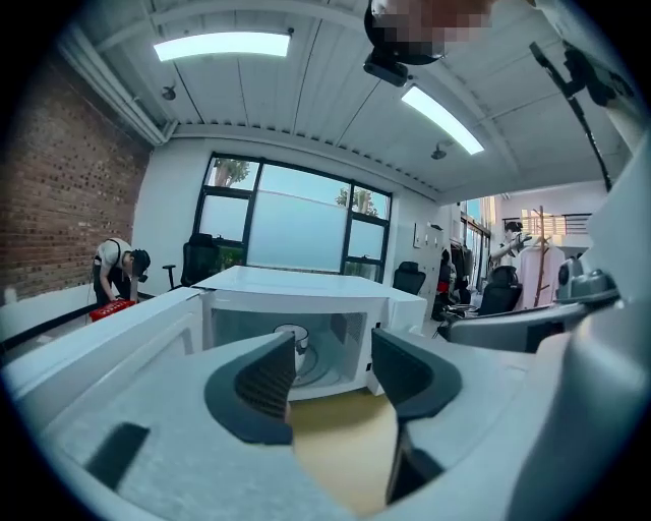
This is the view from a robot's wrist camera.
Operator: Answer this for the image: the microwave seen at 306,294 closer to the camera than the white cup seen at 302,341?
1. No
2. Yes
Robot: 2. Yes
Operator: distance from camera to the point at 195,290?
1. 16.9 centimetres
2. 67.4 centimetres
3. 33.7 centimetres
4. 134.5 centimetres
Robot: 1. 16.9 centimetres
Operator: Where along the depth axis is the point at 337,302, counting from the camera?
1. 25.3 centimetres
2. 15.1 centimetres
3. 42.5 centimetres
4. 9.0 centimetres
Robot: 1. 25.3 centimetres
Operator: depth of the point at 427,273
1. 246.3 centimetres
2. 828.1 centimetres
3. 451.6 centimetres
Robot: 1. 246.3 centimetres
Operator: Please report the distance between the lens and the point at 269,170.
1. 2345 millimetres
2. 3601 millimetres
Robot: 1. 2345 millimetres
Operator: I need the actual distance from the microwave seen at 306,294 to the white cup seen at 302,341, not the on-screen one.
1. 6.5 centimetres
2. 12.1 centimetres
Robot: 2. 12.1 centimetres
